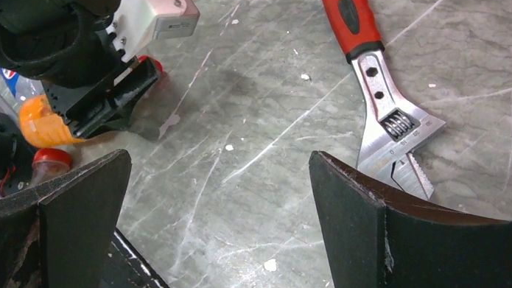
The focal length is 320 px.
With columns numbered from the left edge, is the column shift that would bring the orange bottle @ [45, 130] to the centre negative or positive?
A. negative B. positive
B. positive
If this photo were mirrored horizontally, on which side of the gripper would the orange bottle @ [45, 130] appear, left or right?
A. left B. right
B. right
